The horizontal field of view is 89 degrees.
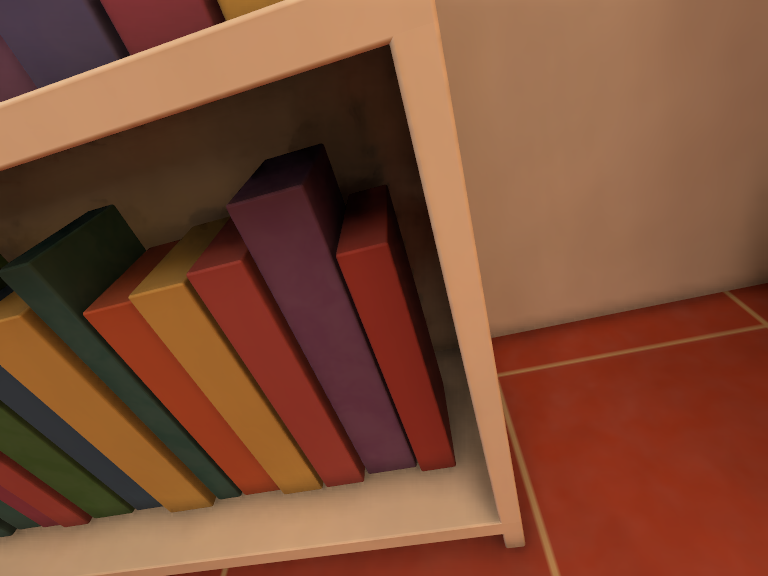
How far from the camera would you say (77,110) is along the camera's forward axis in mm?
209

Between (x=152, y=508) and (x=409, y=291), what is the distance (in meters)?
0.54

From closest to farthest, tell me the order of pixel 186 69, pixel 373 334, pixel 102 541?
pixel 186 69 → pixel 373 334 → pixel 102 541

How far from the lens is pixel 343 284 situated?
1.231ft

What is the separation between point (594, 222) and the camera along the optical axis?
658 mm

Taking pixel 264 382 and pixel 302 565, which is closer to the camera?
pixel 264 382

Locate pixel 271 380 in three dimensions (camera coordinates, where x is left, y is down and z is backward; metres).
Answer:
(0.124, 0.102, -0.433)

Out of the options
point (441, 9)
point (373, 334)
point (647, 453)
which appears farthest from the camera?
point (647, 453)

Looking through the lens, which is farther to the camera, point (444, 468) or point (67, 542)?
point (67, 542)

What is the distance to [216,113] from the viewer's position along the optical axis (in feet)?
1.60

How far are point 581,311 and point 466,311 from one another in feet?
1.90

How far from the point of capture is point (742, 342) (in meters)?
0.64

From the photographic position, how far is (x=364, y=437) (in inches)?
19.94

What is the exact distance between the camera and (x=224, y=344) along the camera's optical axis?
0.40 metres

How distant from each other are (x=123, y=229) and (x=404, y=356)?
370mm

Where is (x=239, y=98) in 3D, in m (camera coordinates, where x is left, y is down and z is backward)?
(0.176, -0.230, -0.479)

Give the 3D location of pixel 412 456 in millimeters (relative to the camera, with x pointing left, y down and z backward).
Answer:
(-38, 227, -531)

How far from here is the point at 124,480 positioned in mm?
563

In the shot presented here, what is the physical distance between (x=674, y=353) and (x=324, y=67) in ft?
2.28

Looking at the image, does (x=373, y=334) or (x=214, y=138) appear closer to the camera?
(x=373, y=334)

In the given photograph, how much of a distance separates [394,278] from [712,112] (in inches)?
21.88

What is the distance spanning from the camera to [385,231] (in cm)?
35.8

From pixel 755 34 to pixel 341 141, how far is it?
0.55 m
